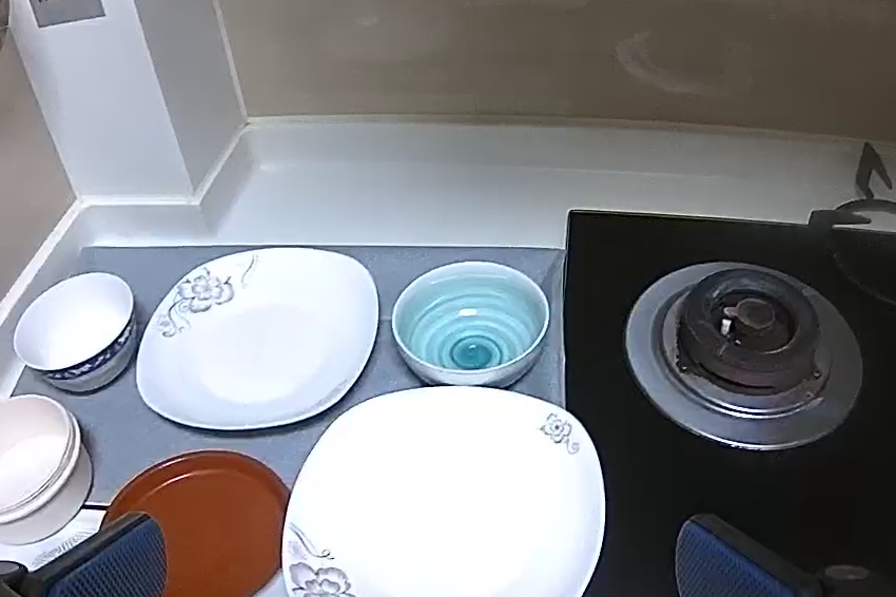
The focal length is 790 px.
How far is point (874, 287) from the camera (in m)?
0.65
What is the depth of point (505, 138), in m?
0.81
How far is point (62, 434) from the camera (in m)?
0.59
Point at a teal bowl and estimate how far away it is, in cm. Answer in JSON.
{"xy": [471, 324], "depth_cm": 66.3}
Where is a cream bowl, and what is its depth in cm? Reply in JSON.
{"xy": [17, 480], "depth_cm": 58.6}
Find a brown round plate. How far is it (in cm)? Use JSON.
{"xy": [211, 530], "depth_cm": 55.0}
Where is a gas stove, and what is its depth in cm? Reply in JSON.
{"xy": [818, 387], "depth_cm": 58.0}
